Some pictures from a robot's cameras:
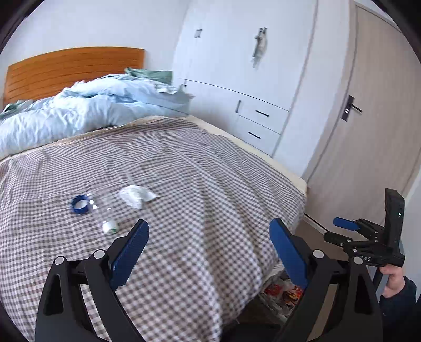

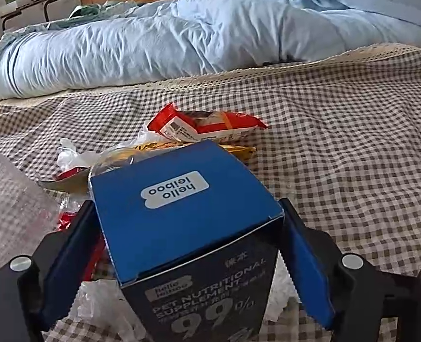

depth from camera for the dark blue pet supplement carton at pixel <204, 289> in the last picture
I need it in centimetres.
Approx. 9.7 cm.
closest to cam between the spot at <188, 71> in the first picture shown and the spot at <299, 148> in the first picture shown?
The spot at <299, 148> in the first picture shown.
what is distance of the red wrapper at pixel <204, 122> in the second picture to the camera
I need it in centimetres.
Approx. 37.9 cm.
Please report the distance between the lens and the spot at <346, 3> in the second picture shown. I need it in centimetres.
Approx. 53.0 cm.
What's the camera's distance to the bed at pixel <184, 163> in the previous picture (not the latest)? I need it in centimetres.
Approx. 55.9 cm.
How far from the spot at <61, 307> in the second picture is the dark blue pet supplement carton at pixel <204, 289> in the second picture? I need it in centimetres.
Approx. 4.7 cm.
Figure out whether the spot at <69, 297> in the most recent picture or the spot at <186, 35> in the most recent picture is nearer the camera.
The spot at <69, 297> in the most recent picture.
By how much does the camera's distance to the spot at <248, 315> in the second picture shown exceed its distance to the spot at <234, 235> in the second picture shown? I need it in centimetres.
Approx. 3.7 cm.
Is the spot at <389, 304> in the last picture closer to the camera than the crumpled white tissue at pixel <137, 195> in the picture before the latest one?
Yep.
